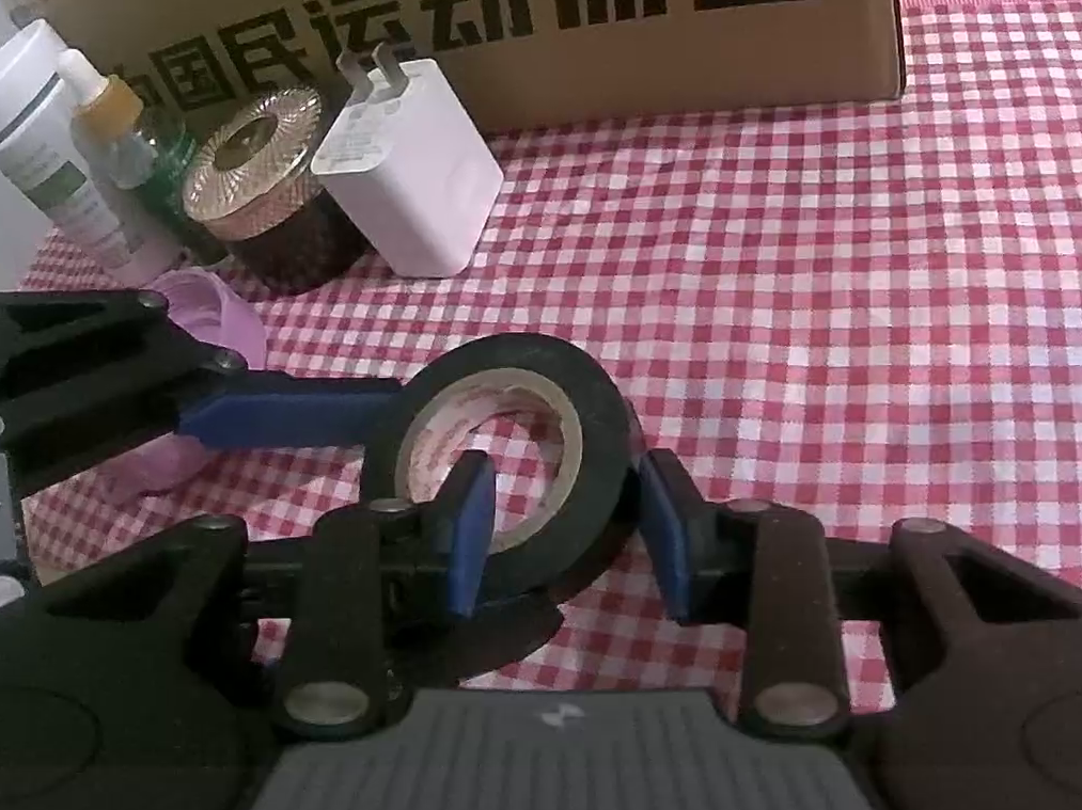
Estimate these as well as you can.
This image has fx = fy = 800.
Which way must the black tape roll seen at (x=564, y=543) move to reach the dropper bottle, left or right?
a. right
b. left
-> b.
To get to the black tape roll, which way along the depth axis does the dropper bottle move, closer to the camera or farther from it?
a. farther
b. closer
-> b.
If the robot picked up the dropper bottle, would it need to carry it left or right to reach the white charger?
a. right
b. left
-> a.
